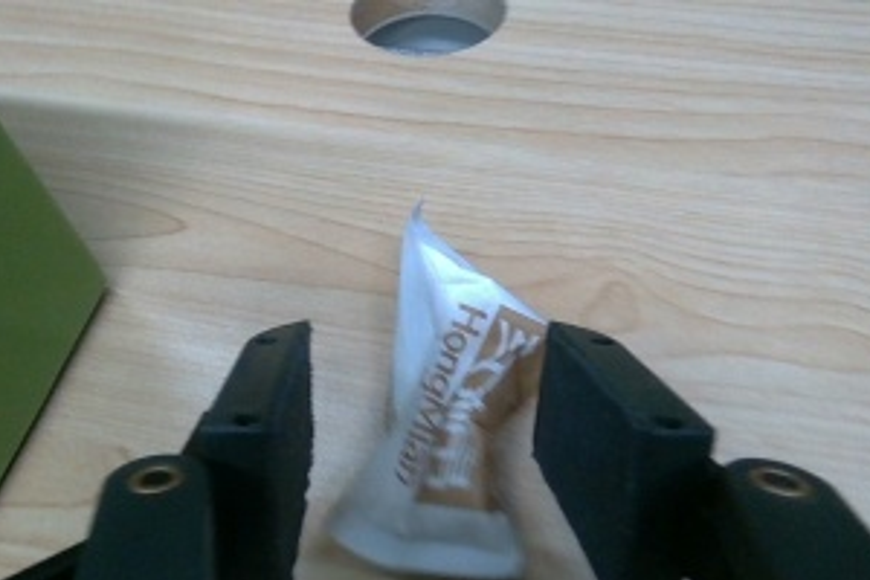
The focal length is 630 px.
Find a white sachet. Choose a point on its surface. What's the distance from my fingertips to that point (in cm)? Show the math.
Where the fingertips would meet: pixel (414, 384), depth ≈ 11.2 cm
White sachet: pixel (456, 416), depth ≈ 9.7 cm
Forward = object depth - fingertip depth = 9.7 - 11.2 = -1.5 cm
Right of the fingertips ≈ 0.5 cm
Down from the fingertips ≈ 0.4 cm
Straight-line distance = √(forward² + right² + down²) = √((-1.5)² + 0.5² + 0.4²) = 1.6 cm
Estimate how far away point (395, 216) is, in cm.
16.0
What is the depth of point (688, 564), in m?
0.07
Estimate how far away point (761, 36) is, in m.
0.19
